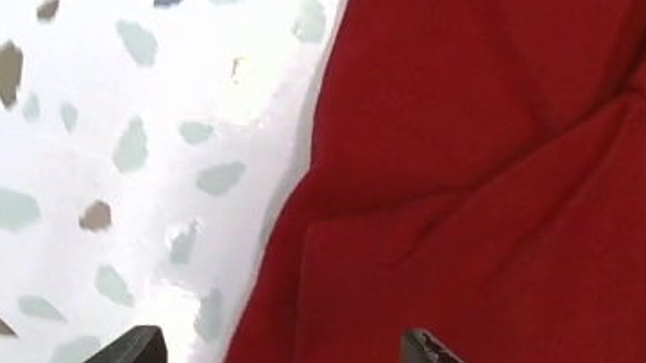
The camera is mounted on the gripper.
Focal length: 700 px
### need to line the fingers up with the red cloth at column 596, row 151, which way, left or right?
Right, that's it.

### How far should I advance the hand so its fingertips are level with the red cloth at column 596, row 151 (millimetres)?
70 mm along the approach axis.

